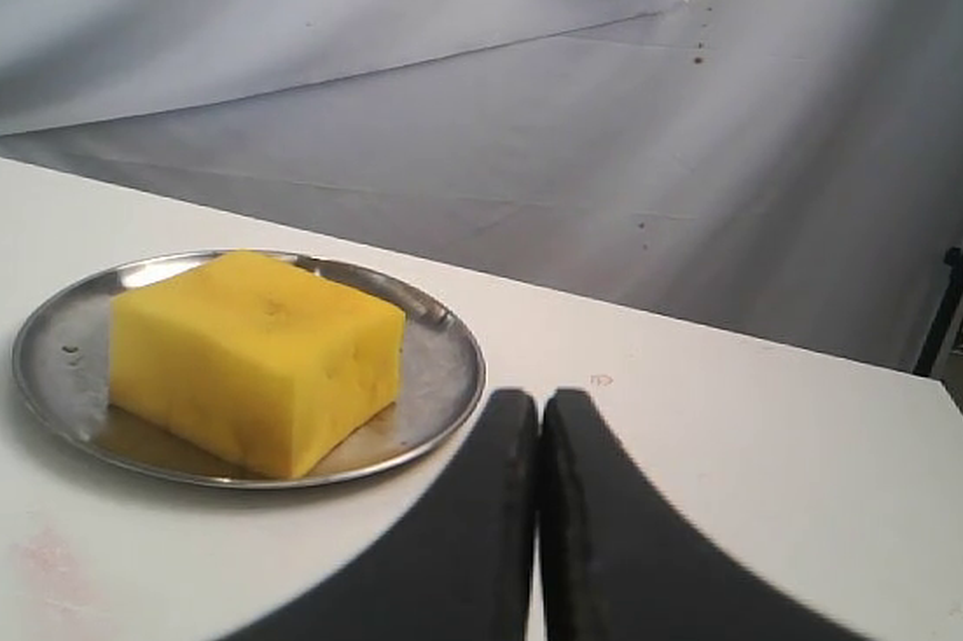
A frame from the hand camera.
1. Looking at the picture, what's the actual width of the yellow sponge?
15.0 centimetres
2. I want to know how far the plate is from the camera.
49.0 centimetres
